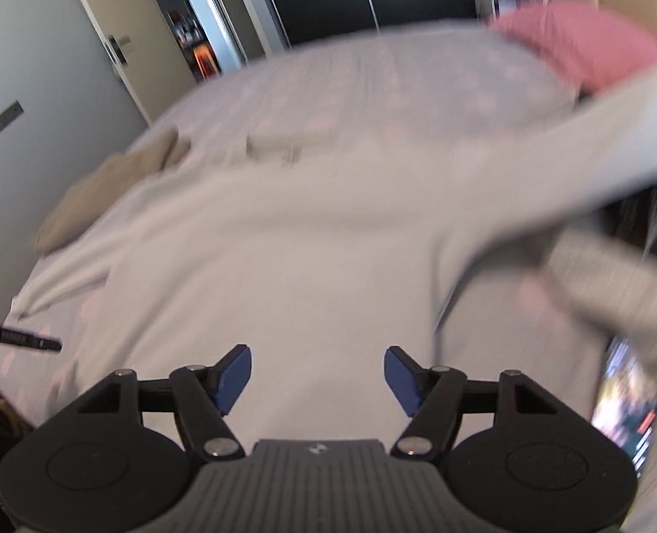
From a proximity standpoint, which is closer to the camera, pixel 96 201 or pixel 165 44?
pixel 96 201

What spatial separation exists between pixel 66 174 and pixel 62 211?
1.184 m

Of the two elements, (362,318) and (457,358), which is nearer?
(457,358)

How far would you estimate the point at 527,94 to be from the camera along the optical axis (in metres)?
0.556

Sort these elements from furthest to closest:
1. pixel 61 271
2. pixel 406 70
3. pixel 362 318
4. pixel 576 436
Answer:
pixel 406 70 > pixel 61 271 > pixel 362 318 > pixel 576 436

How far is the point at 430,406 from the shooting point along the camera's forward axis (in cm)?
7.2

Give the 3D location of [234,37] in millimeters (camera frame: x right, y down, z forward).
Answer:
(-1130, -2824, 3201)

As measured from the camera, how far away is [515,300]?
0.917 ft

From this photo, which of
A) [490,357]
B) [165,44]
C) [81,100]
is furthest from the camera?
[165,44]

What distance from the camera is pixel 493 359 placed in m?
0.252

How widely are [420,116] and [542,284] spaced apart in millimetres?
430

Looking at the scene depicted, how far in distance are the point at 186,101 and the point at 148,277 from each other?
1.238 m

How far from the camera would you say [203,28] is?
2.969 meters

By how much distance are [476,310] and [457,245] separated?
0.077 meters

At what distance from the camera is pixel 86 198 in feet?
2.064

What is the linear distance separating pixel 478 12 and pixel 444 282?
7.224ft

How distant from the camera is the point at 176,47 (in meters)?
2.252

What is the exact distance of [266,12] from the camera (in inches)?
77.23

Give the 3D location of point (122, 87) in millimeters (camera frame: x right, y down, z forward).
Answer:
(-1470, -1306, 1753)

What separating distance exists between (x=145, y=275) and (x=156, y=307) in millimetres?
87

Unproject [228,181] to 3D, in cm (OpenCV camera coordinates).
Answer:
(-18.1, -15.6, 56.8)

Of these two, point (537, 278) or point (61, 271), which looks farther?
point (61, 271)

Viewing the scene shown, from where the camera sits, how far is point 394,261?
1.115ft
